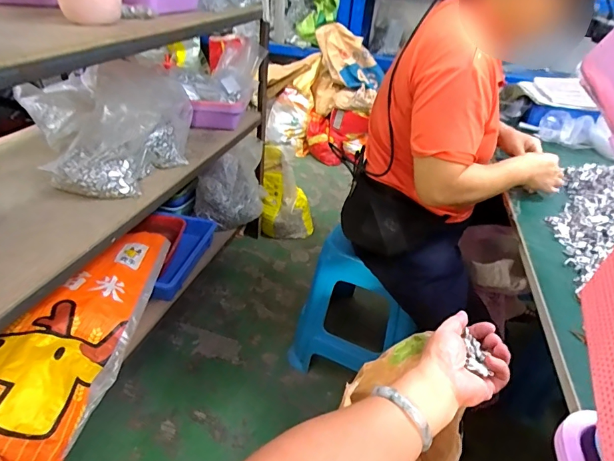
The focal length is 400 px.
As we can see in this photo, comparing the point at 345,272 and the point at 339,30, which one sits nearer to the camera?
the point at 345,272

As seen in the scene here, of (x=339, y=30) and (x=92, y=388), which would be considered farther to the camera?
(x=339, y=30)

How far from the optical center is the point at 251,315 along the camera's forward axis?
1.47m

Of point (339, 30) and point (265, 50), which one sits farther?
point (339, 30)

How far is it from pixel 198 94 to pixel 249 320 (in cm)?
81.7

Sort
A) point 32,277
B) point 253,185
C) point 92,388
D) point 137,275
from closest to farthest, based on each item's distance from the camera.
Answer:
point 32,277, point 92,388, point 137,275, point 253,185

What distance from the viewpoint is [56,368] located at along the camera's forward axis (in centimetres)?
84.0

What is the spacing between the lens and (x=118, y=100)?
36.36 inches

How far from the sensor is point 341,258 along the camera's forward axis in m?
1.07

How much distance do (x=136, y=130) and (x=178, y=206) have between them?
1.974 feet

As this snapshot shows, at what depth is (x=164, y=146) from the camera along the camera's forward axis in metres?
1.10

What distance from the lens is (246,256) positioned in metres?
1.76

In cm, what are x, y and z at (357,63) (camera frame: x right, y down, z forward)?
(31.1, -103.2, 244.8)

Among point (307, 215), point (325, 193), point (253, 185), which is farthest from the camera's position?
point (325, 193)

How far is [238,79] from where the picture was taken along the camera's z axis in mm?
1342

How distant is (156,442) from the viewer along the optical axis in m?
1.08

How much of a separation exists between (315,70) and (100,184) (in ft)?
6.29

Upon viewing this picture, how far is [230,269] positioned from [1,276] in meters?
0.97

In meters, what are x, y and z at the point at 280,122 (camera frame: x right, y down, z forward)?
(-0.178, -0.732, 2.679)

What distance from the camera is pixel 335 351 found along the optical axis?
3.967ft

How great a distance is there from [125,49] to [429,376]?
0.83 m

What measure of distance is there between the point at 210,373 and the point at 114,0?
106.4 cm

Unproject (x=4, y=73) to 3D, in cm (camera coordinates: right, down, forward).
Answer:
(-43.6, -22.6, 57.0)
